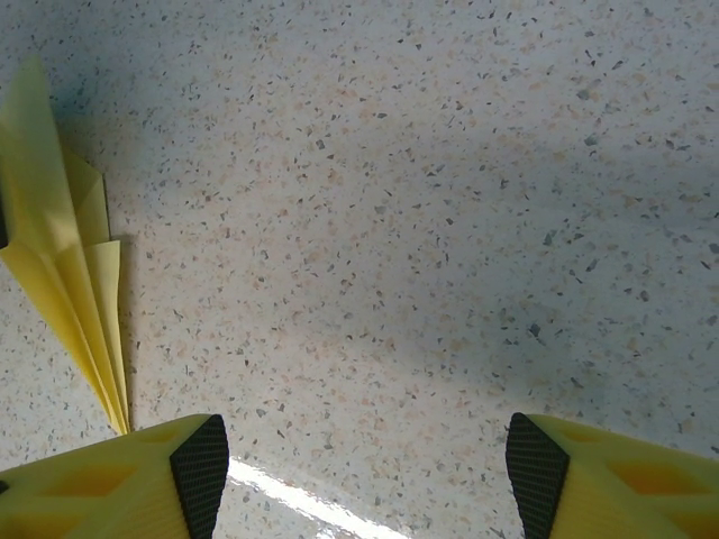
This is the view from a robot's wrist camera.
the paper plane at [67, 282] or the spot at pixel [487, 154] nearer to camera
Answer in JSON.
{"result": "spot at pixel [487, 154]"}
